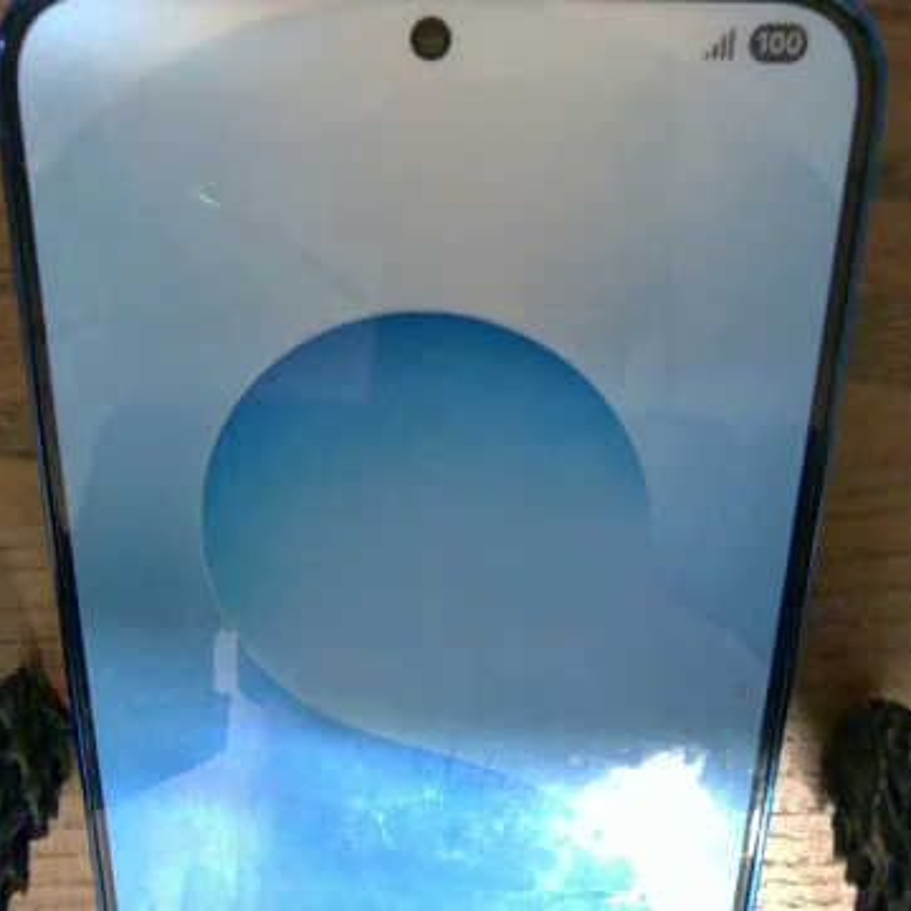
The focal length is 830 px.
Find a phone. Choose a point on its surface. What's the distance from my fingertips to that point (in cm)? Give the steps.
Where the fingertips would meet: pixel (440, 747), depth ≈ 9.5 cm
Phone: pixel (439, 239), depth ≈ 7.1 cm
Forward = object depth - fingertip depth = 7.1 - 9.5 = -2.4 cm
Right of the fingertips ≈ 0.0 cm
Down from the fingertips ≈ -5.2 cm
Total distance = √(forward² + right² + down²) = √((-2.4)² + 0.0² + (-5.2)²) = 5.7 cm
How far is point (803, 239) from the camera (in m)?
0.071
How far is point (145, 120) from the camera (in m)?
0.069
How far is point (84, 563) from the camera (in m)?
0.082
